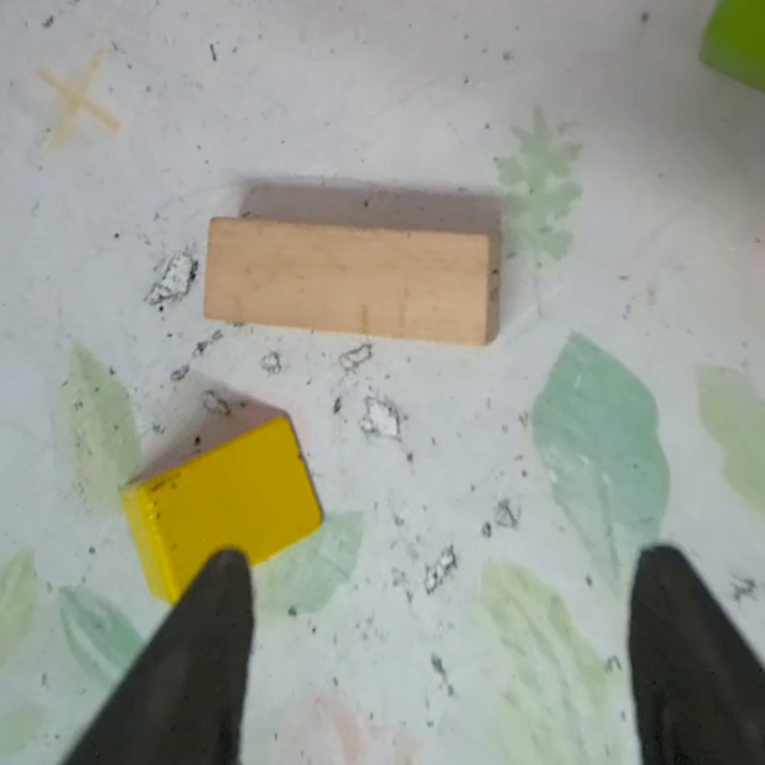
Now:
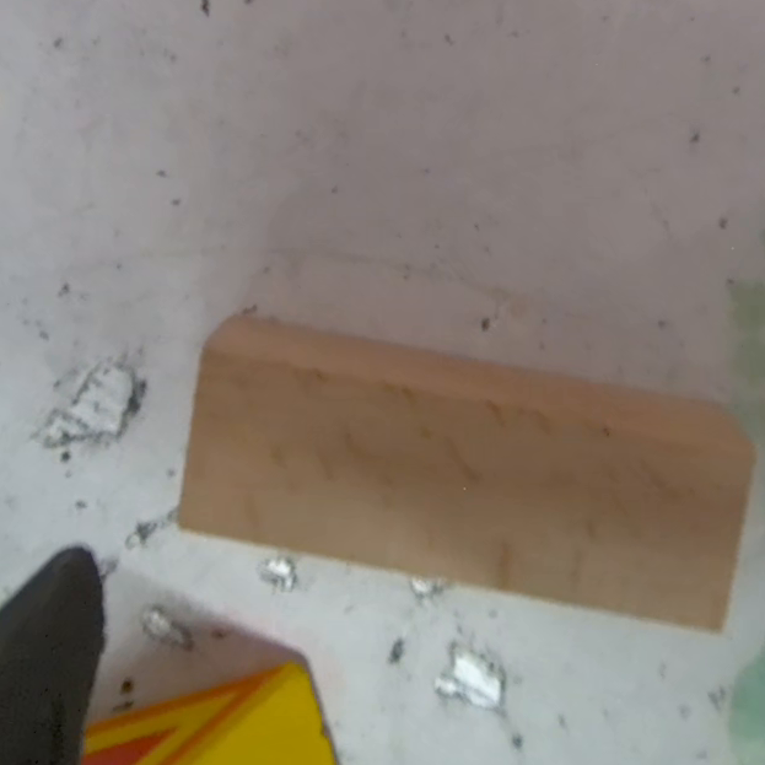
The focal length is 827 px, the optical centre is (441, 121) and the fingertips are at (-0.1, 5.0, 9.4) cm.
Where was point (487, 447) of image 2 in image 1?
[349, 251]
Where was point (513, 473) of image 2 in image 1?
[363, 264]
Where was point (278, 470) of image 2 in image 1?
[248, 279]
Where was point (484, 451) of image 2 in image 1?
[347, 254]
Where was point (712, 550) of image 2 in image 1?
[473, 296]
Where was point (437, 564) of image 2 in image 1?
[332, 323]
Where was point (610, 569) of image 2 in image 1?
[420, 314]
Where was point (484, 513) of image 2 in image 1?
[351, 289]
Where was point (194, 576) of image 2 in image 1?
[228, 371]
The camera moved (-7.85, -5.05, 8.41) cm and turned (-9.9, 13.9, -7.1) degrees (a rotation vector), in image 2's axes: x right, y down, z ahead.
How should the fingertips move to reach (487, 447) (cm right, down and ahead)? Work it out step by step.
In image 1: (349, 251)
Lens distortion: small
With the camera's turn undone = (349, 251) rotated by (9.9, -13.9, 7.1) degrees = (131, 84)
Disparity in y = 84 − 447 = -363 px
Pixels from centre = 84 − 121 = -37 px
Depth = (focal length × move down − pixels from centre × move ahead) / disparity = (827 × (-5.05) − (-37) × 8.41) / (-363) = (-4176.35 − (-311.17)) / (-363) = -3865.18 / (-363) = 10.6 cm
Right of the camera ≈ 0.6 cm
Down from the camera ≈ 3.9 cm
From the fingertips = (right, down, depth) − fingertips = (0.6, 3.9, 10.6) − (-0.1, 5.0, 9.4) = (0.7, -1.1, 1.2) cm
Between the fingers? no
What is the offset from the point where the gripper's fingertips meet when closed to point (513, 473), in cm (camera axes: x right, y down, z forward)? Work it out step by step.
In image 1: (363, 264)
Lens distortion: small
With the camera's turn undone = (363, 264) rotated by (9.9, -13.9, 7.1) degrees = (145, 99)
Disparity in y = 99 − 473 = -374 px
Pixels from centre = 99 − 121 = -22 px
Depth = (focal length × move down − pixels from centre × move ahead) / disparity = (827 × (-5.05) − (-22) × 8.41) / (-374) = (-4176.35 − (-185.02)) / (-374) = -3991.33 / (-374) = 10.7 cm
Right of the camera ≈ 0.9 cm
Down from the camera ≈ 4.2 cm
From the fingertips = (right, down, depth) − fingertips = (0.9, 4.2, 10.7) − (-0.1, 5.0, 9.4) = (1.0, -0.8, 1.3) cm
Between the fingers? maybe
